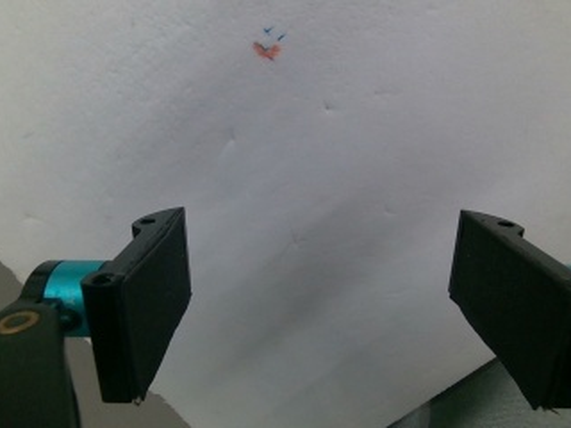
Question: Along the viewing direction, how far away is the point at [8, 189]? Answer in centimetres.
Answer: 15.0 centimetres

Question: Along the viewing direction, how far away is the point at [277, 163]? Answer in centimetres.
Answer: 14.3 centimetres

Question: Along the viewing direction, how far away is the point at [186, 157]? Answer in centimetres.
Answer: 14.4 centimetres

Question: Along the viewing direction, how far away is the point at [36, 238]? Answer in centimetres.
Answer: 15.3 centimetres

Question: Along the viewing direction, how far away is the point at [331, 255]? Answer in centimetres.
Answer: 14.8 centimetres

